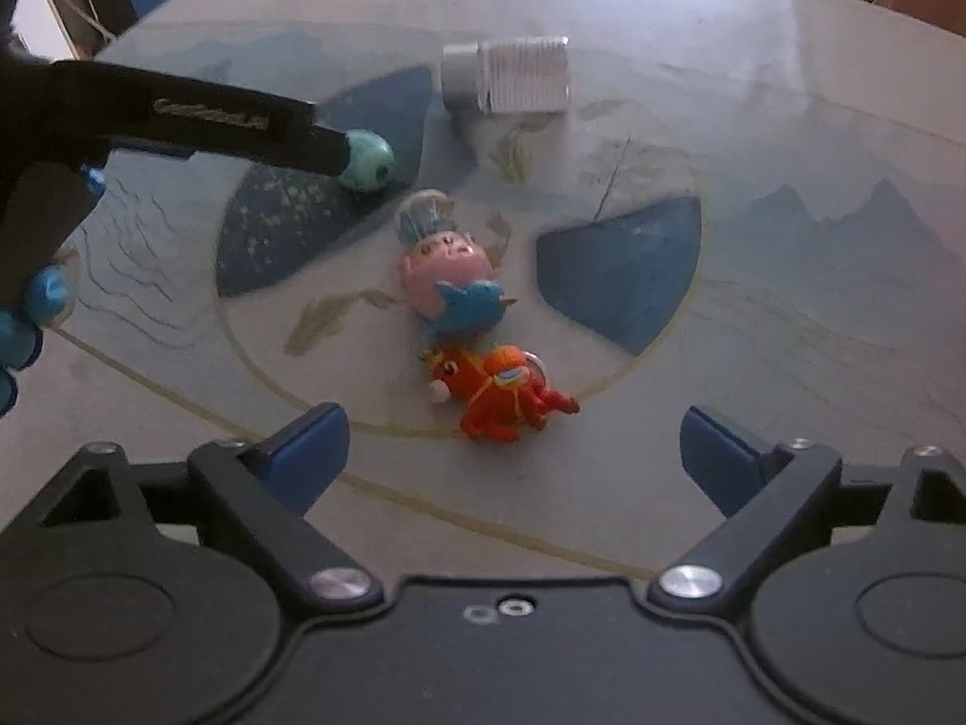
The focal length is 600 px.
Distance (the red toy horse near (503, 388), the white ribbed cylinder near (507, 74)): 16.9 cm.
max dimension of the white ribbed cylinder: 6.9 cm.
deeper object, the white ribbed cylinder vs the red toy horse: The white ribbed cylinder.
